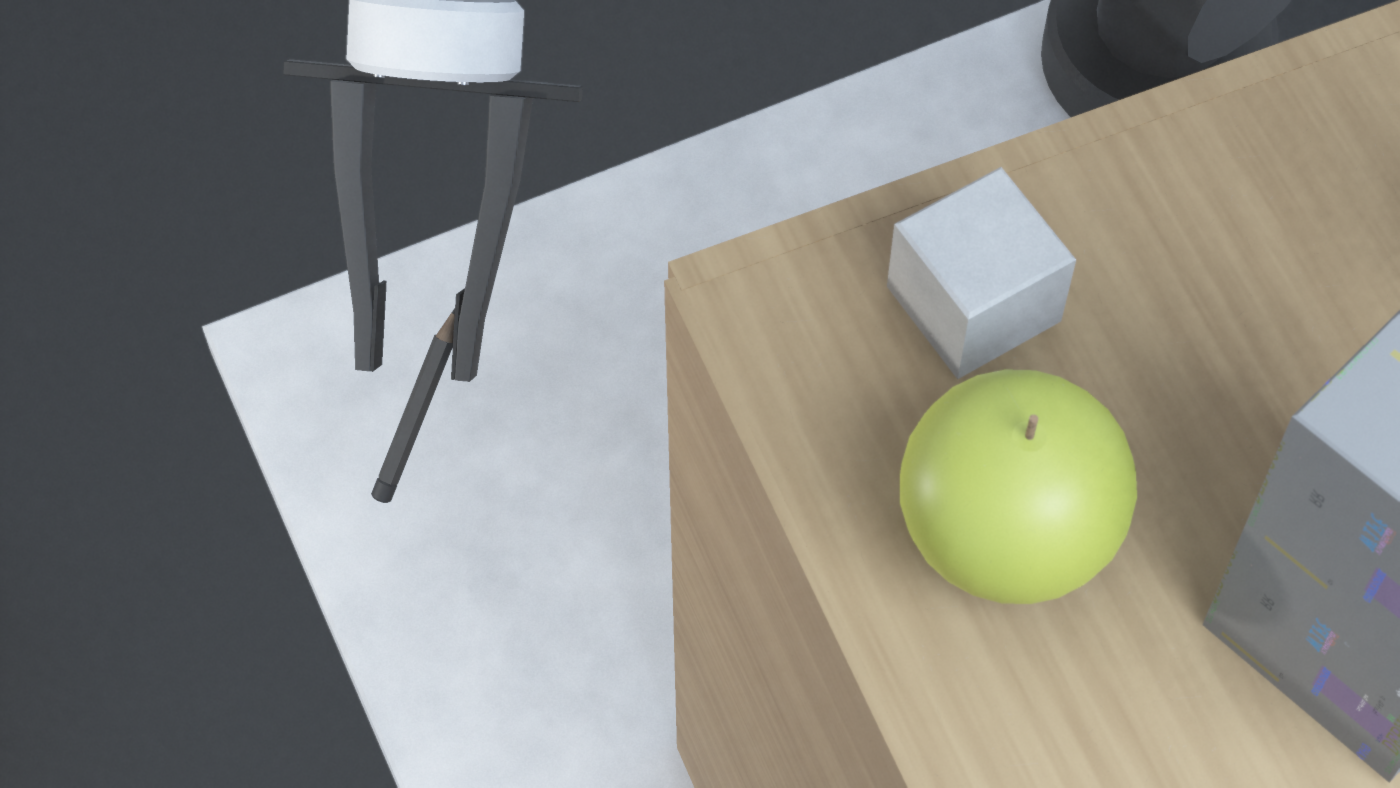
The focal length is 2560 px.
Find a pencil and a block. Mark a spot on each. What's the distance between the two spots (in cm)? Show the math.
Pencil: pixel (414, 412), depth ≈ 105.4 cm
Block: pixel (979, 272), depth ≈ 73.9 cm
Difference across the image ≈ 20.3 cm
Depth difference = 105.4 - 73.9 = 31.5 cm
Distance = sqrt(difference across the image^2 + depth difference^2) = sqrt(20.3^2 + 31.5^2) = 37.5 cm
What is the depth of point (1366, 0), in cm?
221.9
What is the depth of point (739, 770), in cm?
98.5
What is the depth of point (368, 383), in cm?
122.5
